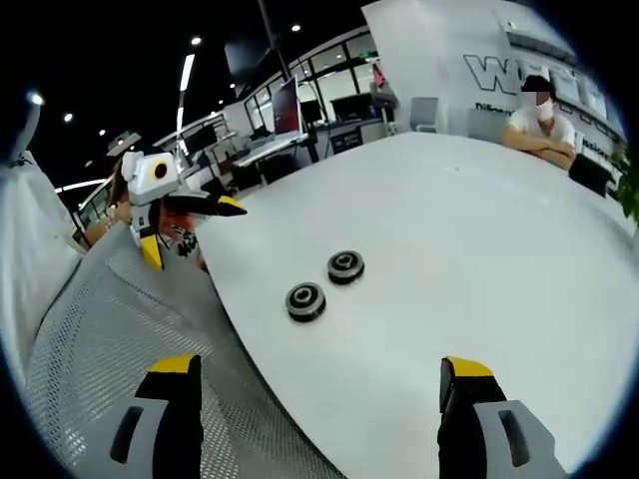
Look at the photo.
* **depth to the point at 274,304:** 24.2cm
* **the point at 332,132 depth (from camera):** 192.2cm
* **depth of the point at 415,307:** 19.2cm
